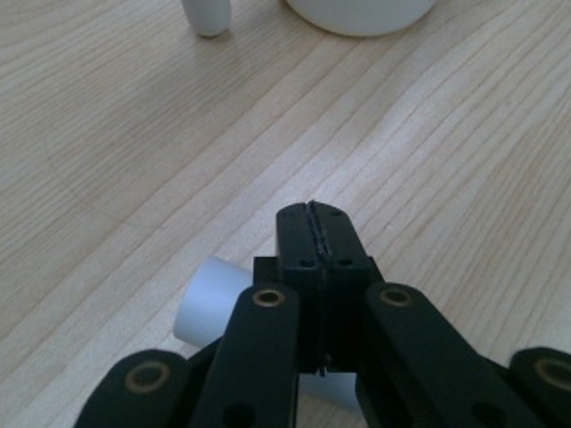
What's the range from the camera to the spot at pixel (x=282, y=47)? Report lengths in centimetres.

about 15.5 cm

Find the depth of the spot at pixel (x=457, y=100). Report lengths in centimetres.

about 15.0 cm

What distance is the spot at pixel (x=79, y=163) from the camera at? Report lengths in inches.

about 5.3 in

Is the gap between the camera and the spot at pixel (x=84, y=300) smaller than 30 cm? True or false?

true

